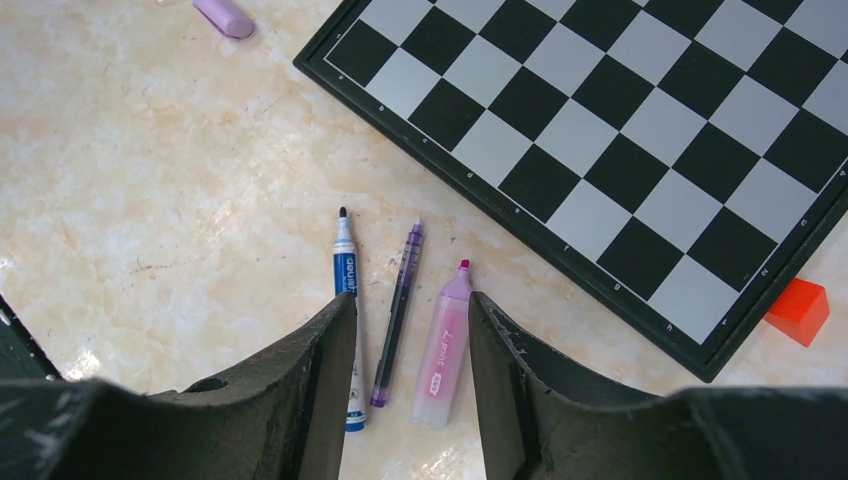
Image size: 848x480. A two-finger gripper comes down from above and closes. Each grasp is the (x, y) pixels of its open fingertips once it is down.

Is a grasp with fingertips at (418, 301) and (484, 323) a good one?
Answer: Yes

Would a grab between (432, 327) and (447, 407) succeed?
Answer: No

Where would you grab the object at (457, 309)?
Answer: [[411, 332], [484, 353]]

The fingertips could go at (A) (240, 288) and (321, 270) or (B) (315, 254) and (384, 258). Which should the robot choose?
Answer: B

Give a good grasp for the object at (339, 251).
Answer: [[323, 247], [374, 245]]

